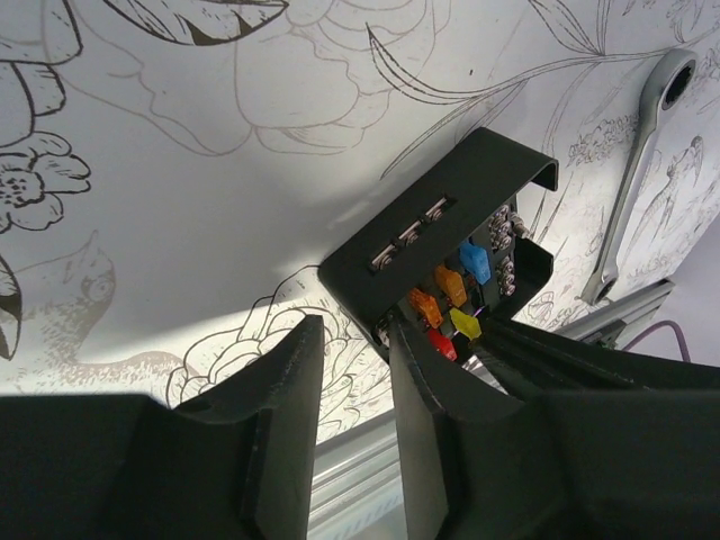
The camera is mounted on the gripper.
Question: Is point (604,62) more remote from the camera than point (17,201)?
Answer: yes

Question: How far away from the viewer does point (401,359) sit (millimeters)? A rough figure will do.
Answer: 105

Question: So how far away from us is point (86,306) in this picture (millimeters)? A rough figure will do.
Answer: 111

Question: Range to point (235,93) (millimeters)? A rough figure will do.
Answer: 104

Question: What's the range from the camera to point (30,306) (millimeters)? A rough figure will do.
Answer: 103

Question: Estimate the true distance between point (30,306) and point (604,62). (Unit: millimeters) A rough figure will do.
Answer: 233

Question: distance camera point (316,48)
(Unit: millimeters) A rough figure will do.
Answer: 110

